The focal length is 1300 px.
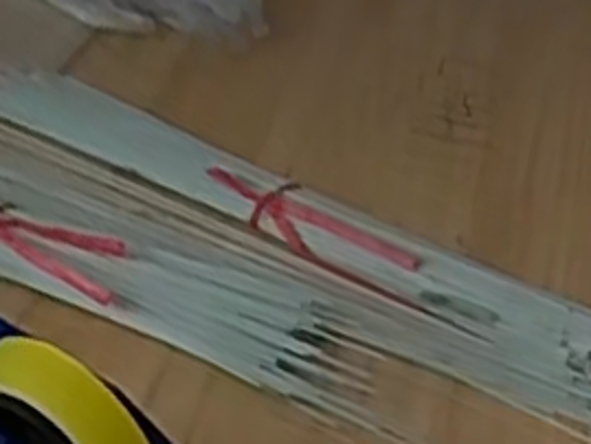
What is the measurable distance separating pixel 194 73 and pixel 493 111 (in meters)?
0.221

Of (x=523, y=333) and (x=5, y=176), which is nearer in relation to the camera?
(x=523, y=333)

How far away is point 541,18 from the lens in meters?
0.977

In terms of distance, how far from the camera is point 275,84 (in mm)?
955

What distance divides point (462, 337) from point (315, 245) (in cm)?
11.1

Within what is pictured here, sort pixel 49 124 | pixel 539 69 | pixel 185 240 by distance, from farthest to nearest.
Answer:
1. pixel 539 69
2. pixel 49 124
3. pixel 185 240

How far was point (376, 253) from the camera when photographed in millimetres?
730

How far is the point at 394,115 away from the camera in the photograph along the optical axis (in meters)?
0.908

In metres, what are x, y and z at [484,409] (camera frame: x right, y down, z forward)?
(0.094, 0.093, 0.643)

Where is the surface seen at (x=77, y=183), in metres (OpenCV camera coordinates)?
(-0.132, -0.023, 0.787)

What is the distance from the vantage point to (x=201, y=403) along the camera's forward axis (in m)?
0.654

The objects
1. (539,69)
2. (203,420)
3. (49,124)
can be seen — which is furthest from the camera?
(539,69)

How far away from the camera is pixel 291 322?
0.670m

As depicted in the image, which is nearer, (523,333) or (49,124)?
(523,333)

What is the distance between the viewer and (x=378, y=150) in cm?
92.3

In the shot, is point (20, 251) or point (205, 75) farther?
point (205, 75)

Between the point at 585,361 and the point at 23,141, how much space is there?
374 mm

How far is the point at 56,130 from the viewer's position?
82.2cm

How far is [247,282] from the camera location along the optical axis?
697 mm

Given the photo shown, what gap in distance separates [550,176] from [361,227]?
213mm

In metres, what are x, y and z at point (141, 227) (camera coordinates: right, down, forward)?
(-0.088, 0.003, 0.740)

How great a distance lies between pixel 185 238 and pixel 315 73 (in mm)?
254

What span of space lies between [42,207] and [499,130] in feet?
1.067
